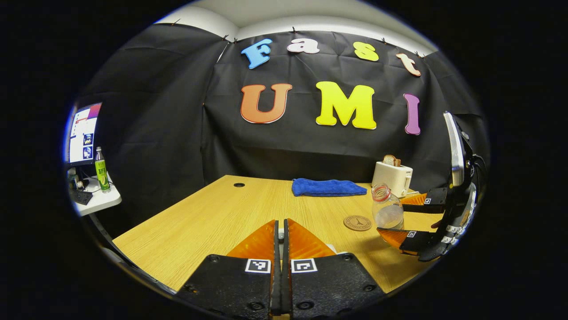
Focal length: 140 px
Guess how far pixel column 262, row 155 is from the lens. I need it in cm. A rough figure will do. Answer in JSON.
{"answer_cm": 77}
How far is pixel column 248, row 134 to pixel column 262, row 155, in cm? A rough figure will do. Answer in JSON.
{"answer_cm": 16}
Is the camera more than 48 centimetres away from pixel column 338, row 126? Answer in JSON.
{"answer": true}
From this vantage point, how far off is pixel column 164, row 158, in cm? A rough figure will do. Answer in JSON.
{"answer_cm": 56}
